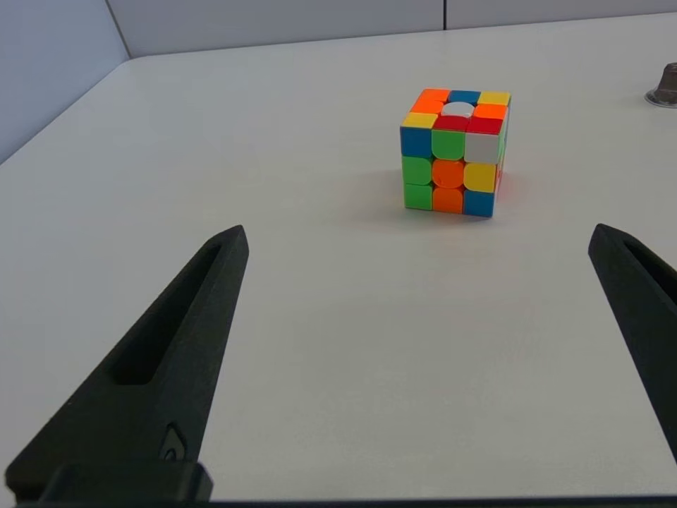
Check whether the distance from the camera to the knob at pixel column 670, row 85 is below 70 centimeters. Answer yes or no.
Yes

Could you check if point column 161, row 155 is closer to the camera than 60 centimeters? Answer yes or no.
Yes

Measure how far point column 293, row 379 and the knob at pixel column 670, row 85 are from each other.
37.3 centimeters or so.

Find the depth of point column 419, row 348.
20.8 centimeters or so.

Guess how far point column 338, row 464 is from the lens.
Approximately 17.4 centimeters.

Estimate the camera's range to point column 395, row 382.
Close to 19.6 centimeters.

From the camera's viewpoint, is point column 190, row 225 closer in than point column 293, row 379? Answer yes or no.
No

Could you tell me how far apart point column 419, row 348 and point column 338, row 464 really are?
They're about 6.3 centimeters apart.

